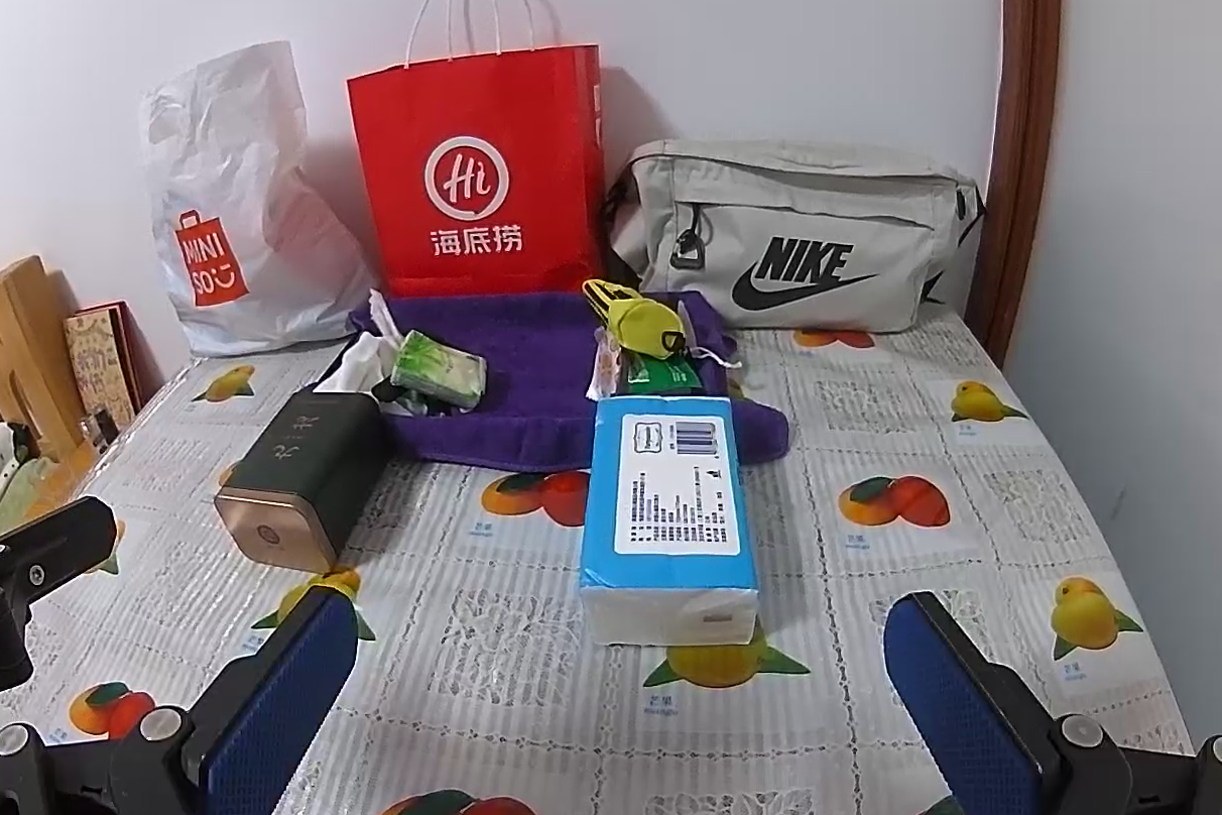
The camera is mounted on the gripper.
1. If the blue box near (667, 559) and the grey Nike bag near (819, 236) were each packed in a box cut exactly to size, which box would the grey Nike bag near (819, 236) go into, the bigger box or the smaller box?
The bigger box.
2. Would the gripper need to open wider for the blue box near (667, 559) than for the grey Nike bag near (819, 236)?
No.
